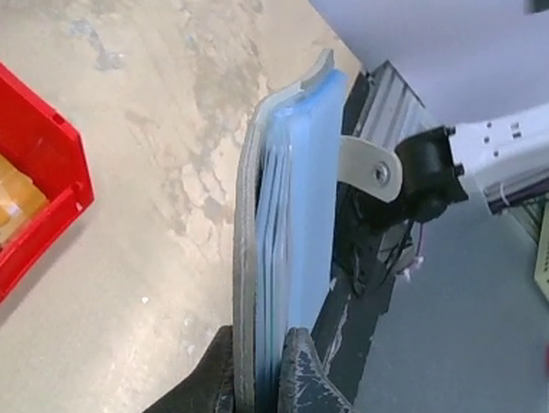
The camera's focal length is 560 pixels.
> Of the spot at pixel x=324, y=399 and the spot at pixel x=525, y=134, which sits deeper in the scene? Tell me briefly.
The more distant is the spot at pixel x=525, y=134.
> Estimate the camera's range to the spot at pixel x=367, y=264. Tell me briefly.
Roughly 66.7 centimetres.
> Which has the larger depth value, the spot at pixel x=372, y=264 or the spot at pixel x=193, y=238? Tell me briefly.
The spot at pixel x=372, y=264 is the farther one.
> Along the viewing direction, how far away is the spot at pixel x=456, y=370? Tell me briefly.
About 71.5 centimetres from the camera.
